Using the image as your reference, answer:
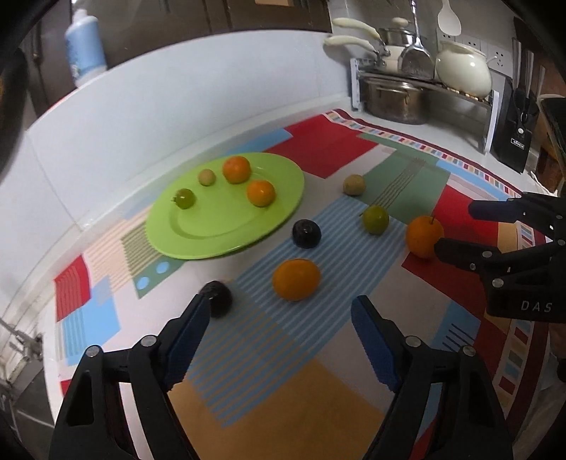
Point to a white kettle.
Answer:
(463, 73)

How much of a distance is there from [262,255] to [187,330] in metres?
0.132

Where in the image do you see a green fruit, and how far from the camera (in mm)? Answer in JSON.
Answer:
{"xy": [374, 219], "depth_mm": 193}

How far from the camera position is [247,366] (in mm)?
138

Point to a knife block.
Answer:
[517,138]

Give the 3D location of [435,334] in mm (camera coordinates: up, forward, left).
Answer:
(-73, 125, -120)

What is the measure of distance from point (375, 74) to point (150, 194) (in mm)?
576

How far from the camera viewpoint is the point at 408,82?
351mm

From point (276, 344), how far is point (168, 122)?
340mm

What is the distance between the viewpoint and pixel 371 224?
19.5 cm

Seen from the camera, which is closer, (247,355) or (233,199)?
(247,355)

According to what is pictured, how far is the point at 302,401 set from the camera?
0.115 m

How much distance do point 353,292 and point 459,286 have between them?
107 millimetres

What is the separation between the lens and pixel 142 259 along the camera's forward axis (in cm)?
23.3

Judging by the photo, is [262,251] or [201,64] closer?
[262,251]

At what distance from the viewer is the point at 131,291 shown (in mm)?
200

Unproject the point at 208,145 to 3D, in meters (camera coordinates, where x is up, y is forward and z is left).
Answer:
(0.164, 0.337, 0.124)

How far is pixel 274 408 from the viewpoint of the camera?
11.4 cm

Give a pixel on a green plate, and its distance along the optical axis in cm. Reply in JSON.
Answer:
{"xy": [184, 233], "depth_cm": 24.1}

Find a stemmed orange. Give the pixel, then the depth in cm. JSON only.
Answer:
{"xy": [424, 236], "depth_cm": 15.8}

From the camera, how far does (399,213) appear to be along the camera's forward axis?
0.220 metres

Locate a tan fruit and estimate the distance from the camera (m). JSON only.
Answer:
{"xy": [353, 184], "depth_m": 0.238}

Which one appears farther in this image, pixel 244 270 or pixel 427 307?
pixel 244 270
